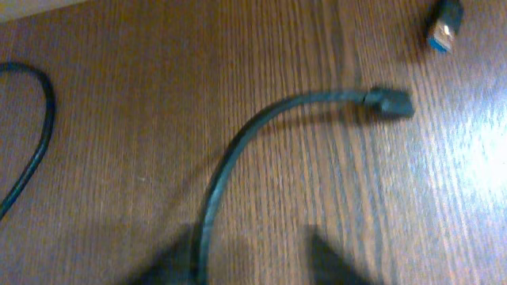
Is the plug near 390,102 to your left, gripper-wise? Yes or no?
No

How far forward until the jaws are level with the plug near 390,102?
6.3 centimetres

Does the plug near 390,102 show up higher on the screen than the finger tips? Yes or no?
Yes

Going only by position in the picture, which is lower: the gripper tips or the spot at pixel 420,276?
The spot at pixel 420,276

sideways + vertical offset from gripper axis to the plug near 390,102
7.5 centimetres right, 3.3 centimetres up

